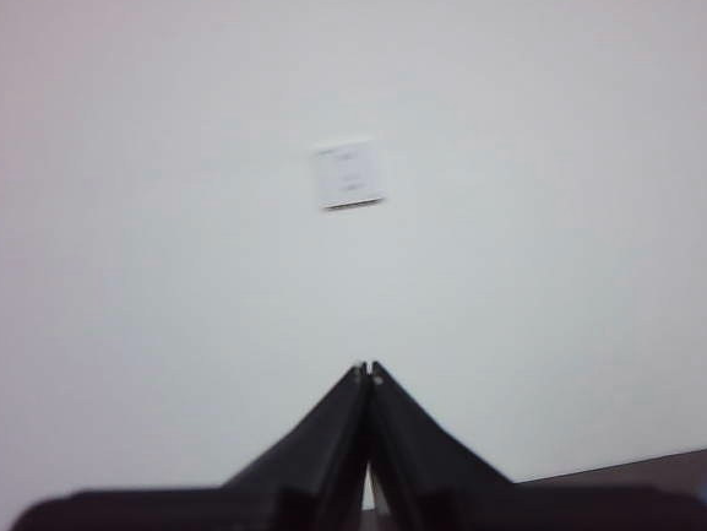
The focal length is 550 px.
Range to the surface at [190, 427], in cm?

83.3

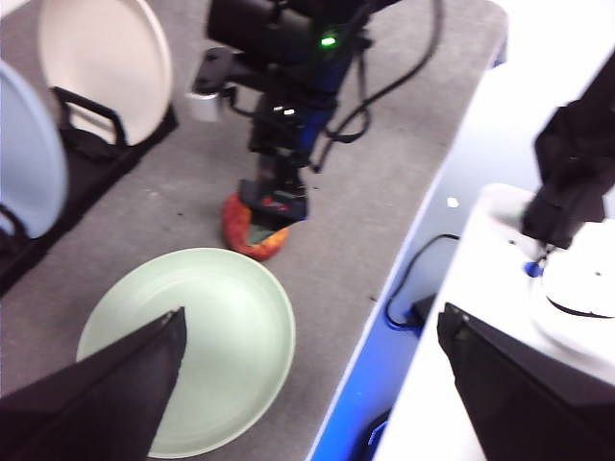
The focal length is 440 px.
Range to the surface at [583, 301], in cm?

44.9

